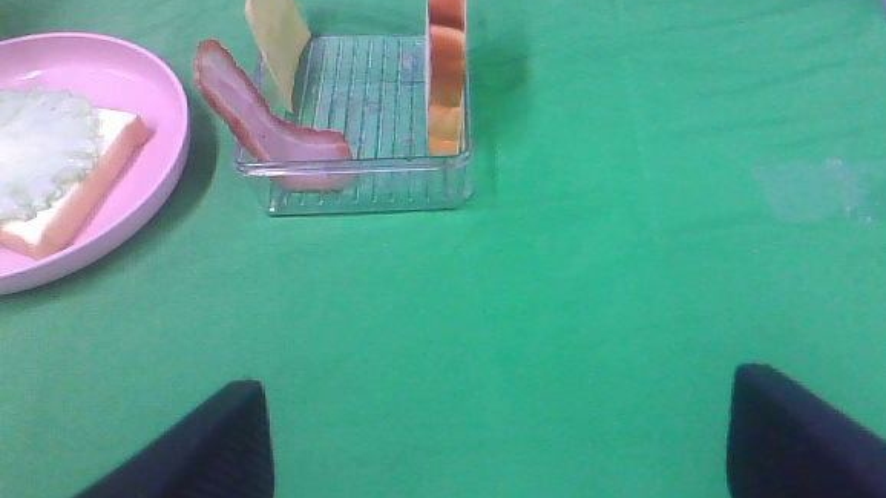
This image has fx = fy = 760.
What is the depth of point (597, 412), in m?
0.374
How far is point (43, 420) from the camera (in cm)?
37.4
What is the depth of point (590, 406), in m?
0.376
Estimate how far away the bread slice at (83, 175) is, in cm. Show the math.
Actual size ≈ 10.7 cm
Opposite edges: (19, 252), (135, 115)
Size in the image = sqrt((135 - 19)^2 + (252 - 115)^2) = 180 px
Distance = focal length * actual size / size in the image = 760 * 10.7 / 180 = 45.2 cm
